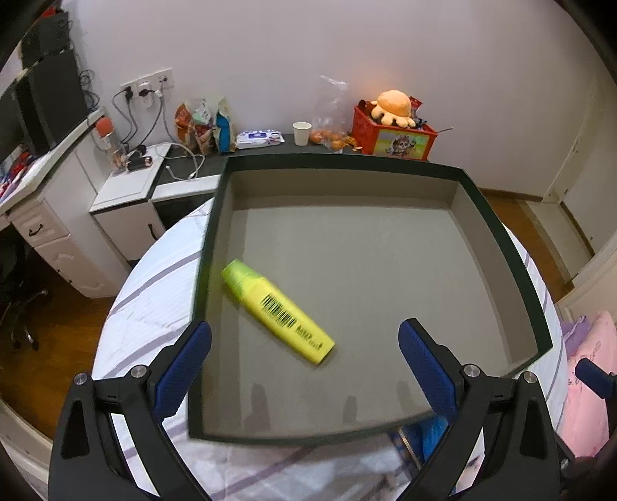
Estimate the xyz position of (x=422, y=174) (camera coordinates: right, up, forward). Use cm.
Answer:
(14.1, 9.4, 24.5)

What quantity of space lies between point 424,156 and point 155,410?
1.17 metres

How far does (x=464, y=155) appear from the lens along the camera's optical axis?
1190mm

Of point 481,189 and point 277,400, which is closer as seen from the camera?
point 277,400

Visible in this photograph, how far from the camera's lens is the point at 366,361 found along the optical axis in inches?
6.62

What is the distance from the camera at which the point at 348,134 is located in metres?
1.00

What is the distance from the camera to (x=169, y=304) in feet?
0.61

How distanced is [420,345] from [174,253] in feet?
0.75

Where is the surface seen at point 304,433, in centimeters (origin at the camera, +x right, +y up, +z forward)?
(0.1, -12.9, 13.5)

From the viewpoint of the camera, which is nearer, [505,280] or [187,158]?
[505,280]

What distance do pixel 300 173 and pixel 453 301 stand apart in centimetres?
20.5

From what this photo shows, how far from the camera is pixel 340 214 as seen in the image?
0.842 feet

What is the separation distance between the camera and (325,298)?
19.8 cm

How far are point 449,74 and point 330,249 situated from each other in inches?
48.77

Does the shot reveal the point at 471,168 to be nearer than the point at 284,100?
No

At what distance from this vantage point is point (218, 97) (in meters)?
0.77

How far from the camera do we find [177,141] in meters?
0.88
